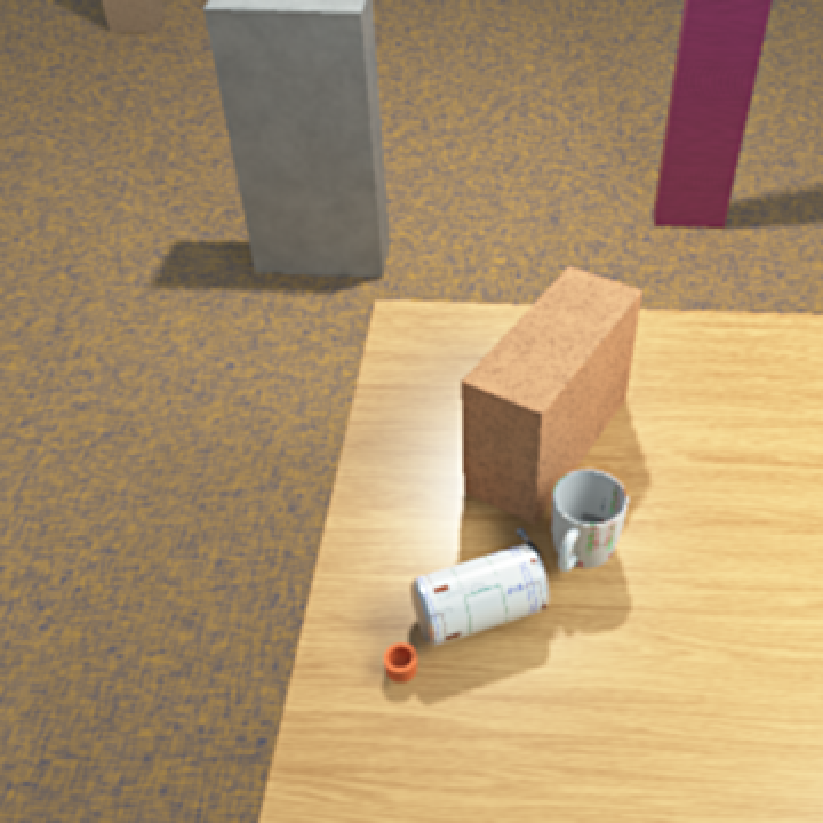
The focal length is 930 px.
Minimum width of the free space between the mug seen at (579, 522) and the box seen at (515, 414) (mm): 20
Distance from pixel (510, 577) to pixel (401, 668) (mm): 131
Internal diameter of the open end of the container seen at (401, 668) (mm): 23
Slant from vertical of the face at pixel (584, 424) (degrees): 0
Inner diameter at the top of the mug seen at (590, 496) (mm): 72
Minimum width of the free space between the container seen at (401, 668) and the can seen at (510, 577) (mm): 15
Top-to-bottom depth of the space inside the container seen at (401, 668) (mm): 18
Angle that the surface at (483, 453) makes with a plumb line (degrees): 0
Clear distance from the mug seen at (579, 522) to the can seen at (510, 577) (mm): 24
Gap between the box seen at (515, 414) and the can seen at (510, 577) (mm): 65
